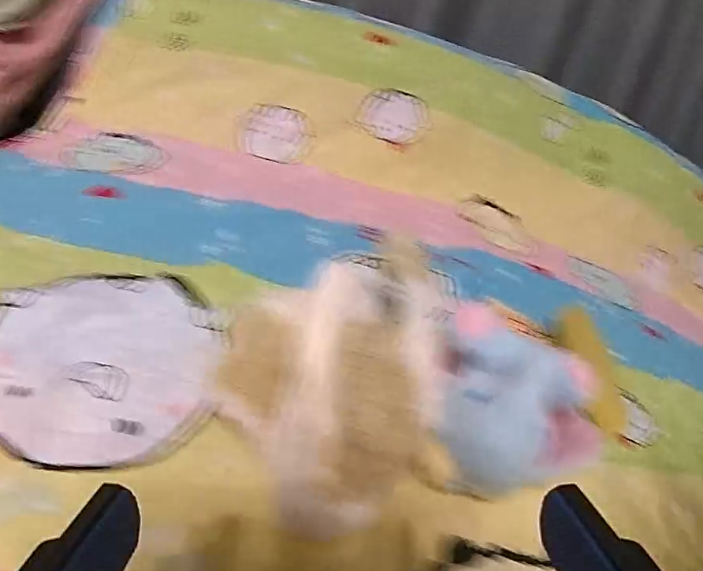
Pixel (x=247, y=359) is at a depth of 20.7 cm.
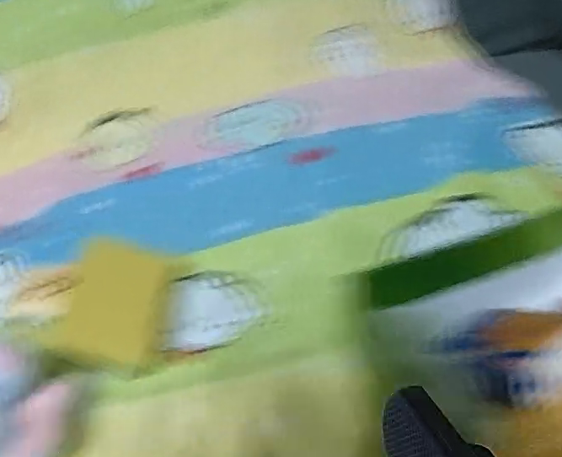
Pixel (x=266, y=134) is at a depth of 51.3 cm.
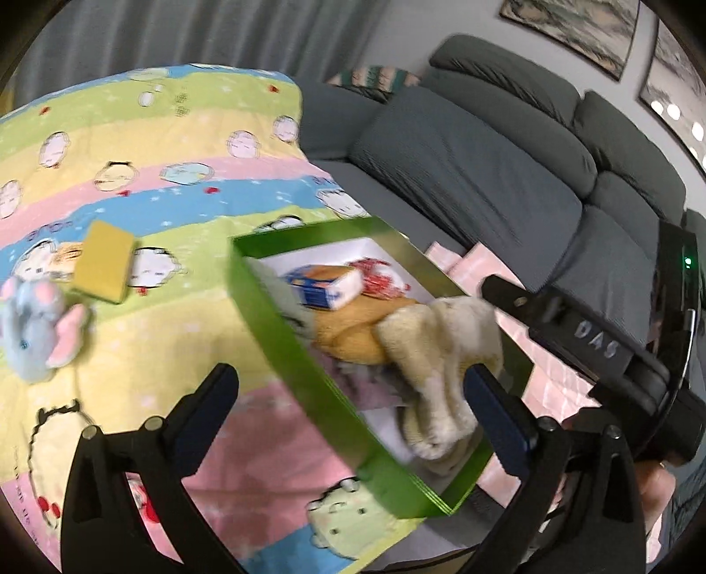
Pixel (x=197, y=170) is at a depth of 40.9 cm.
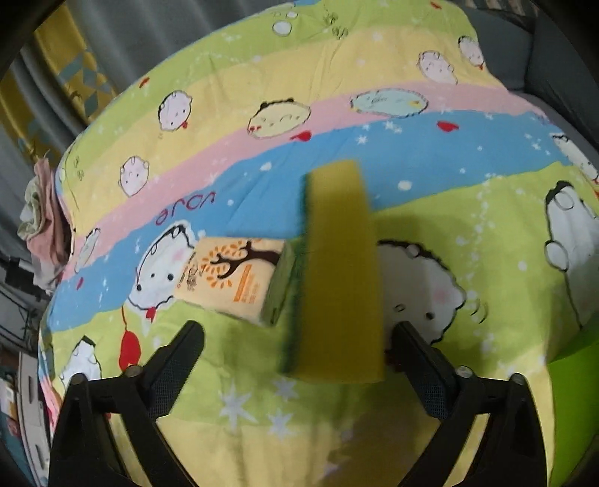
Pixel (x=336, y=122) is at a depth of 22.6 cm.
